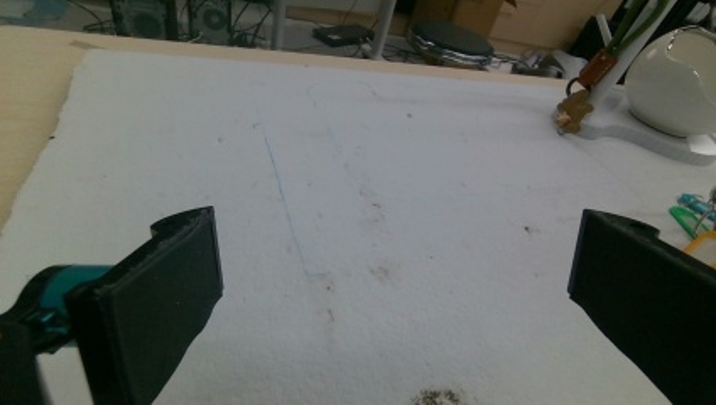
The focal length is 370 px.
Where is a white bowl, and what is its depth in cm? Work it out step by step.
Pixel: (669, 83)
Edge pixels: (670, 32), (670, 132)
Apparent size = 132 − 32 = 100 px
True size ≈ 11.8 cm
Depth = focal length × true size ÷ apparent size = 370 × 11.8 ÷ 100 = 43.7 cm
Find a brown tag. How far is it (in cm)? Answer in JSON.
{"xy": [603, 63], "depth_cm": 38.1}
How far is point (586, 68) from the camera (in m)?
0.40
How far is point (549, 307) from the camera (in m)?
0.22
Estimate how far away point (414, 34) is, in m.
1.31
